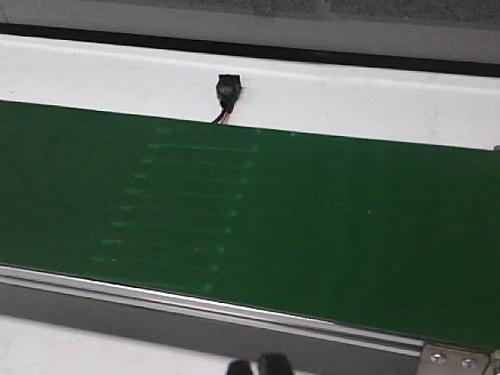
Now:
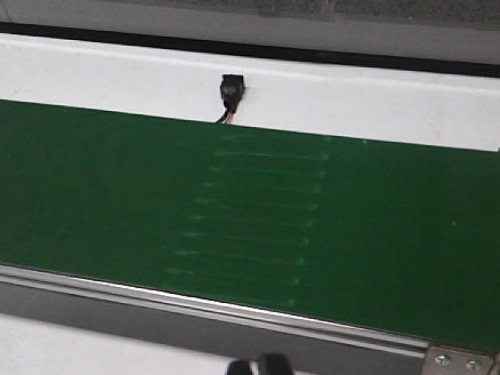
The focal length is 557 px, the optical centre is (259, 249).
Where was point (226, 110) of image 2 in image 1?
[223, 110]
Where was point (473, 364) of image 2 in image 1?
[468, 362]
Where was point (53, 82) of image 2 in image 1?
[49, 83]
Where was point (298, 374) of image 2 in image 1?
[297, 374]
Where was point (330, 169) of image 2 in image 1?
[326, 169]
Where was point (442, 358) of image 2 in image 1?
[437, 356]
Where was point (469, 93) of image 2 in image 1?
[465, 92]
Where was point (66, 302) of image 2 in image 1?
[63, 302]
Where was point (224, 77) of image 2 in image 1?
[220, 77]
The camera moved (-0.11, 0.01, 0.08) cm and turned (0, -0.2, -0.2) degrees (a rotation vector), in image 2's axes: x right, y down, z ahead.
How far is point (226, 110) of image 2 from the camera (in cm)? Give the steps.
Same point in image 1: (223, 110)
Lens distortion: small
With the camera's turn undone = (223, 110) rotated by (0, 0.2, 0.2) degrees = (225, 110)
Parallax in x = 225 - 226 = -1 px, too small to triangulate
Depth by eye ≈ 51.8 cm
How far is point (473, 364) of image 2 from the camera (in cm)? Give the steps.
Same point in image 1: (468, 362)
Lens distortion: small
With the camera's turn undone = (468, 362) rotated by (0, 0.2, 0.2) degrees = (470, 363)
Parallax in x = 470 - 473 = -3 px, too small to triangulate
Depth by eye ≈ 29.4 cm
